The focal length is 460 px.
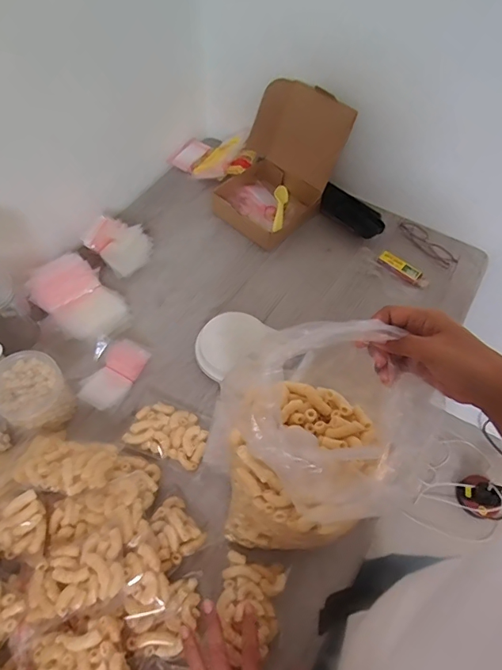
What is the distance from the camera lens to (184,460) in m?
0.640

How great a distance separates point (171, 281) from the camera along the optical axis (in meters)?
0.822

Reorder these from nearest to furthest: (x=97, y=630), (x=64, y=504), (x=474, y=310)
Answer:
(x=97, y=630) < (x=64, y=504) < (x=474, y=310)

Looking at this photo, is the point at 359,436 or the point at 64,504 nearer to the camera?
the point at 359,436

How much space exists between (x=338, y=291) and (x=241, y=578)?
1.620ft

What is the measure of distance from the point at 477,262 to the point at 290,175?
1.362 ft

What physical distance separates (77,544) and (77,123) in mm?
730

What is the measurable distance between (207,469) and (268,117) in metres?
0.655

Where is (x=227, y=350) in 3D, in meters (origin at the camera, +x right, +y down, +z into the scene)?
(-0.037, 0.024, 0.715)

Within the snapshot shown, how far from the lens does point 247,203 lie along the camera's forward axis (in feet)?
2.954

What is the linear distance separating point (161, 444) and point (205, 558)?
0.524 ft

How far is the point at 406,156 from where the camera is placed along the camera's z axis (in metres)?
0.830

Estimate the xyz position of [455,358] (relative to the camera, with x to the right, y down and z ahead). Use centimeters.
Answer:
(17.4, 2.0, 38.7)

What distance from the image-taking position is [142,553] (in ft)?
1.745

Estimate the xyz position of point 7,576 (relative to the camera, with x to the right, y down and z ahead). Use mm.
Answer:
(-297, 294, 555)

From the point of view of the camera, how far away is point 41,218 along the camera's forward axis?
0.857 metres

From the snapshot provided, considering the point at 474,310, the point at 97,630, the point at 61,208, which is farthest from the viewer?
the point at 474,310

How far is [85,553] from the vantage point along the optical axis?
1.689ft

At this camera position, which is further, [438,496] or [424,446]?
[438,496]

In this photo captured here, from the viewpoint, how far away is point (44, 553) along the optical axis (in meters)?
0.530

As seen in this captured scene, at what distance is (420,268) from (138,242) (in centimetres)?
52.1

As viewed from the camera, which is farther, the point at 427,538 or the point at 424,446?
the point at 427,538

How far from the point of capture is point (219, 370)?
27.79 inches
